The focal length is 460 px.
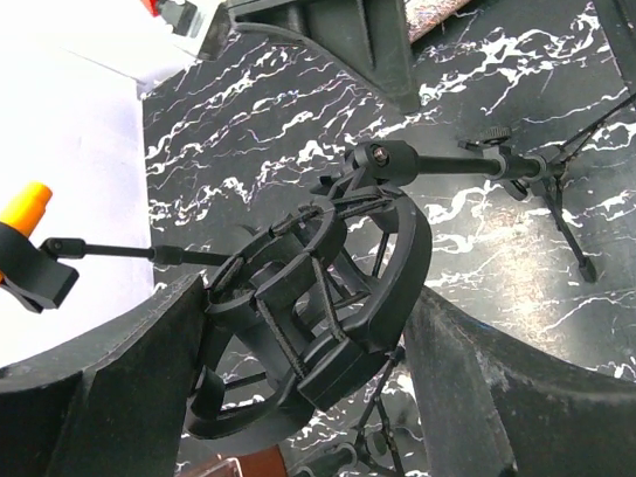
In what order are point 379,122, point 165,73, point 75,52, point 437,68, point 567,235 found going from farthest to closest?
point 165,73
point 75,52
point 379,122
point 437,68
point 567,235

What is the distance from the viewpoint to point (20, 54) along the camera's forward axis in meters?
0.694

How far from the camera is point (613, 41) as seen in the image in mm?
434

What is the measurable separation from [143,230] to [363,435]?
1.787 ft

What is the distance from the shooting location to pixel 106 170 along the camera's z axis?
2.545 feet

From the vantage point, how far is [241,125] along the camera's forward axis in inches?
27.64

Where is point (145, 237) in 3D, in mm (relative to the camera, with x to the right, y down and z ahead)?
(-305, -1, 802)

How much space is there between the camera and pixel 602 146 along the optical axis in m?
0.426

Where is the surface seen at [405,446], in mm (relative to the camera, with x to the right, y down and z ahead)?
(94, 225, 500)

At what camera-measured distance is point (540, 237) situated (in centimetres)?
44.7

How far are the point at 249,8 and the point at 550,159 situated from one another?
0.329 m

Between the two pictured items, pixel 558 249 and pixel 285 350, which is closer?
pixel 285 350

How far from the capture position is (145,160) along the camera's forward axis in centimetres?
83.5

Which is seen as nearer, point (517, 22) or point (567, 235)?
point (567, 235)

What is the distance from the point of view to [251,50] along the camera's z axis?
0.707 metres

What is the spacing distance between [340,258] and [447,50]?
1.500 ft

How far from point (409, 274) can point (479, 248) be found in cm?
38.1

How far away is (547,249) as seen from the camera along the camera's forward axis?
1.452ft

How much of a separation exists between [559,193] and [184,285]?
41.4 centimetres

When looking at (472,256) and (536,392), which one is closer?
(536,392)

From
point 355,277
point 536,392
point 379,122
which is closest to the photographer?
point 536,392

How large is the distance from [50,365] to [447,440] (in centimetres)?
8.0

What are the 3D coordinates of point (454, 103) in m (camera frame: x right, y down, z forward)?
(0.152, -0.151, 0.513)
